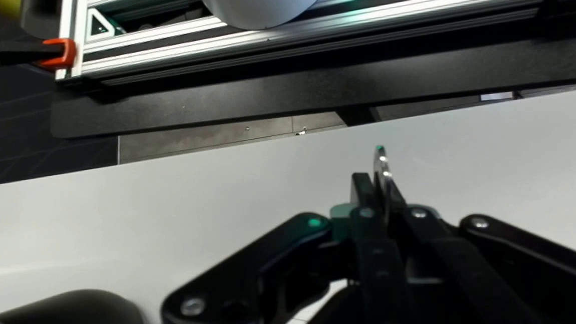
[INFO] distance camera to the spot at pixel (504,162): 10 inches.
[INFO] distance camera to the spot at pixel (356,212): 5 inches.
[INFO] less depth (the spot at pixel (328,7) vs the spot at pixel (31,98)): The spot at pixel (328,7).
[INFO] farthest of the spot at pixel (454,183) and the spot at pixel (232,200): The spot at pixel (232,200).
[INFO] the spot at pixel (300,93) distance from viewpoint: 14 inches.
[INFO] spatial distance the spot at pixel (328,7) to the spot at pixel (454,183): 7 inches.
